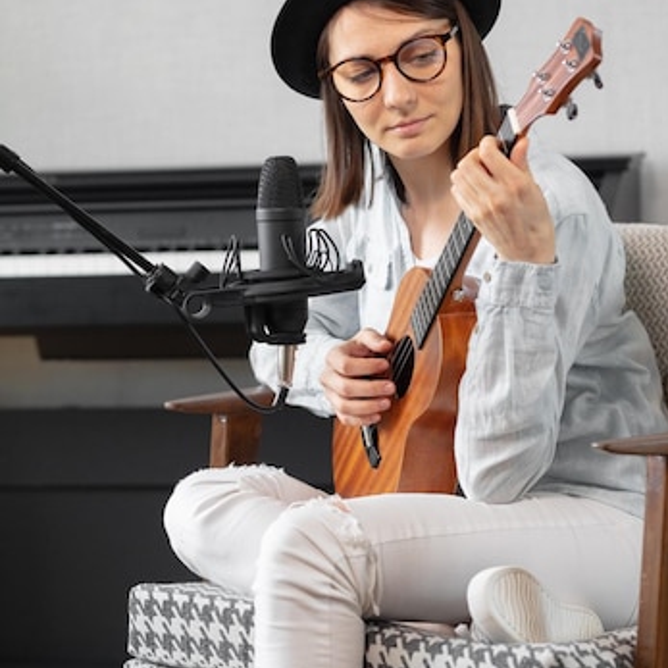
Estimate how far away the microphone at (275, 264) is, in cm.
259.6
